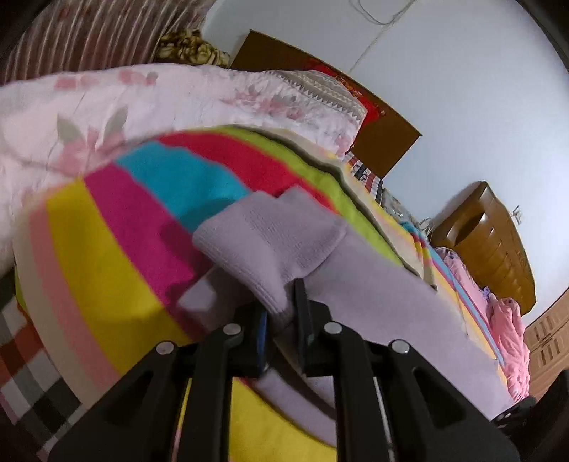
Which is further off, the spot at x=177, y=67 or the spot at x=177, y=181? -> the spot at x=177, y=67
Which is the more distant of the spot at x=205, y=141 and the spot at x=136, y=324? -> the spot at x=205, y=141
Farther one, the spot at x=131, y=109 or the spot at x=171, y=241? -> the spot at x=131, y=109
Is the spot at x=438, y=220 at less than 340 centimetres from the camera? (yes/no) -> yes
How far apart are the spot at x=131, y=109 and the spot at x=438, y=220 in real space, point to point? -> 188 centimetres
